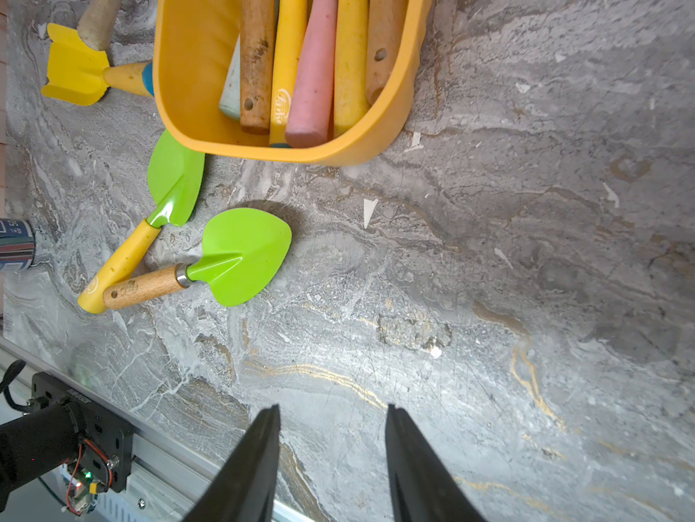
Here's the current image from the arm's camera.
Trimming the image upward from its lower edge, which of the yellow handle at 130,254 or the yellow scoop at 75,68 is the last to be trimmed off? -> the yellow scoop
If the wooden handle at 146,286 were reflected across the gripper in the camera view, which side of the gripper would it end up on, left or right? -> right
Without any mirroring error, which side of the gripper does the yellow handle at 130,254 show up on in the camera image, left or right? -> left
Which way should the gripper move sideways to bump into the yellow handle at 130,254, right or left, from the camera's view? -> left
